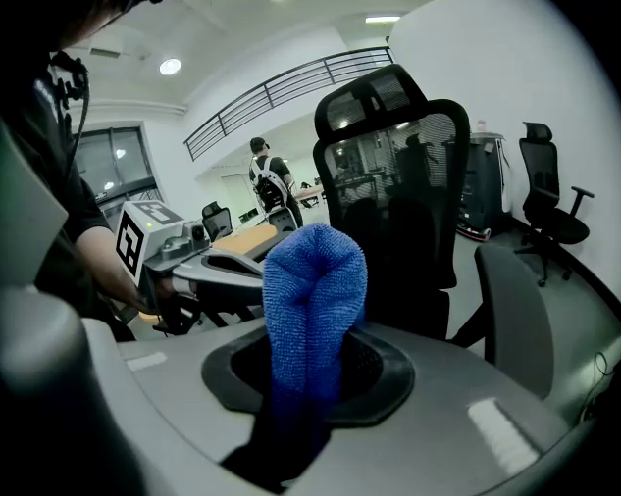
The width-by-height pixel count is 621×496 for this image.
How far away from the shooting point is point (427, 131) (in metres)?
0.267

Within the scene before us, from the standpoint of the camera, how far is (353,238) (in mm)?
557

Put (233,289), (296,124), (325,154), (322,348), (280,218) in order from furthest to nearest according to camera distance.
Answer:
(296,124)
(280,218)
(325,154)
(233,289)
(322,348)

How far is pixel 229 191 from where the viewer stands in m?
5.327

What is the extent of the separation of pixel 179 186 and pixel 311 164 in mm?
5278

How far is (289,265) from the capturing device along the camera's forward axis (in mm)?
80

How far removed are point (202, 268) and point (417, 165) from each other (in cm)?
51.6

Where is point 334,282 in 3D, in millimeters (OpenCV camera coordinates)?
(13, 19, 81)

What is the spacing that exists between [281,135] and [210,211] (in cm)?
313.0

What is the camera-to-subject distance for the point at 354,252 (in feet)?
0.278

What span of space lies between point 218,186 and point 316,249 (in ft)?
20.658

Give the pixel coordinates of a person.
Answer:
[264, 183]

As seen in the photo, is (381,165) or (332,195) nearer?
(381,165)

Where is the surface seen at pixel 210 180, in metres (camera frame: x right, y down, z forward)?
(-3.607, -2.395, 4.444)

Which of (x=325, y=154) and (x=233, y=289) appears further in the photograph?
(x=325, y=154)

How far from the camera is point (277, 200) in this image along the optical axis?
1596 millimetres

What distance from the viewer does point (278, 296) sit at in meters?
0.076

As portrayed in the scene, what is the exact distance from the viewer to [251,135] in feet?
10.131
